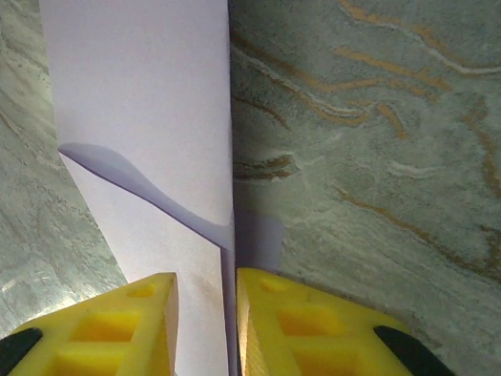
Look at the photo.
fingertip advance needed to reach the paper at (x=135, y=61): 5 centimeters
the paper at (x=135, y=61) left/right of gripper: left
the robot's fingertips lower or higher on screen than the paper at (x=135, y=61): lower
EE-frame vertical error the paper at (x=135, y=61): up 5 centimeters
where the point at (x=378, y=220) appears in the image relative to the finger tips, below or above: above
